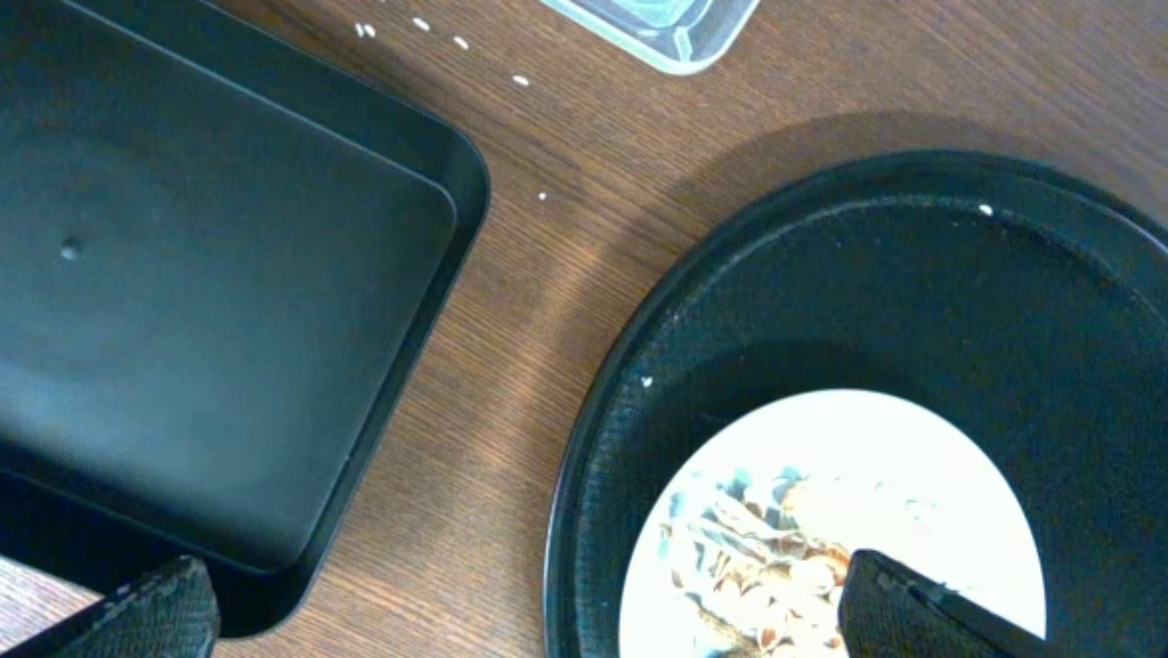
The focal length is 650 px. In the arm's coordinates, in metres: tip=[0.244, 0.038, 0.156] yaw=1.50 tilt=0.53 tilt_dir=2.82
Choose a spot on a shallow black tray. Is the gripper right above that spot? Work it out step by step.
Shallow black tray: at (188, 216)
Where the gripper would land: (469, 467)
Gap right in the image ≈ -0.109 m
Gap up in the image ≈ 0.097 m
Image right, in the arm's axes = (cos(yaw), sin(yaw)) = (cos(1.50), sin(1.50)) = (0.071, 0.997)
Image up, in the arm's axes = (-sin(yaw), cos(yaw)) = (-0.997, 0.071)
Move = gap right * image right + gap up * image up = -0.109 * (0.071, 0.997) + 0.097 * (-0.997, 0.071) = (-0.104, -0.102) m
New position = tip + move = (0.244, 0.038) + (-0.104, -0.102) = (0.140, -0.064) m
Distance to move = sqrt((-0.104)^2 + (-0.102)^2) = 0.146 m
Lined up (within 0.02 m)? 0.146 >= 0.02, so no
